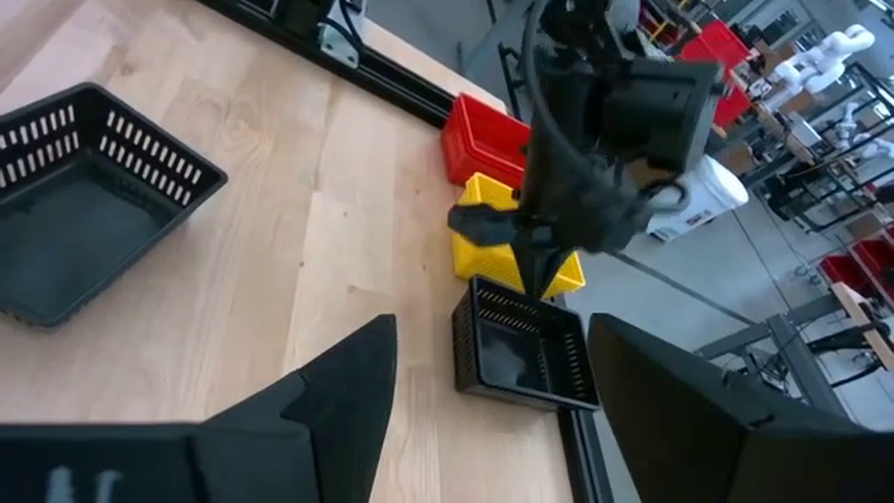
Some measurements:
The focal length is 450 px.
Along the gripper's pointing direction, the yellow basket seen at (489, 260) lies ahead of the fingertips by 36 centimeters.
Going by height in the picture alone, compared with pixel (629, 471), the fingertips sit higher.
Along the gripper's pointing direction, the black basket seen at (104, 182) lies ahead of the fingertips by 23 centimeters.
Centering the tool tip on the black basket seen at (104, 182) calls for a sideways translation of 27 centimeters to the left.
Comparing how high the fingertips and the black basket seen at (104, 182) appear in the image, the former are lower.
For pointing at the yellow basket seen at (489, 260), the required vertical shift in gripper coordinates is down.
